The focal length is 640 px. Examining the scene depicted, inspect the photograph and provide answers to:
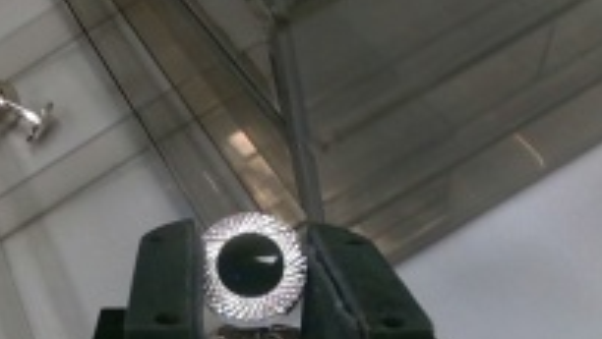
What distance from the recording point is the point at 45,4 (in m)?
0.273

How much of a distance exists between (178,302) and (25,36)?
8.81 inches

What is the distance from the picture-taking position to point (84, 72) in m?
0.245

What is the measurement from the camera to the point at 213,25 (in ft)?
0.465

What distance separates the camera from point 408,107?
132mm

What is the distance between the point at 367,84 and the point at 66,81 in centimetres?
16.3

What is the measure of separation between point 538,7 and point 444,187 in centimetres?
4.7

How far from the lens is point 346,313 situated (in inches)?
3.13

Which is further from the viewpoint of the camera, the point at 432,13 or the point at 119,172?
the point at 119,172

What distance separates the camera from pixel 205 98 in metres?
0.226

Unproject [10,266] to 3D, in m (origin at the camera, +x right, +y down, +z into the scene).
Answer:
(-0.096, 0.032, 0.199)

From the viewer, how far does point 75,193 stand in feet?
0.695

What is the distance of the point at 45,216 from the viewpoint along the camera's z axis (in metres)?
0.208

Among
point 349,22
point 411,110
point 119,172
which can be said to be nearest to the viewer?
point 349,22

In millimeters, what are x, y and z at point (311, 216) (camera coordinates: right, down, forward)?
(2, 10, 141)

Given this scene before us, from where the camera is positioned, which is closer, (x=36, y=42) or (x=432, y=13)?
(x=432, y=13)

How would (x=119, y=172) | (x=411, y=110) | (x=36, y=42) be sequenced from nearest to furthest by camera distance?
1. (x=411, y=110)
2. (x=119, y=172)
3. (x=36, y=42)

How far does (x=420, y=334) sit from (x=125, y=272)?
0.448ft

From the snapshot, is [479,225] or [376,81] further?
[479,225]

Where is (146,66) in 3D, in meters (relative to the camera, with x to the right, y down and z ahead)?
(-0.059, -0.039, 0.240)

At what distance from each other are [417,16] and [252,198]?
0.321 feet

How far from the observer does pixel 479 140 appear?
6.20 inches

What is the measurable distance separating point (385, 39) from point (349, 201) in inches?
1.65
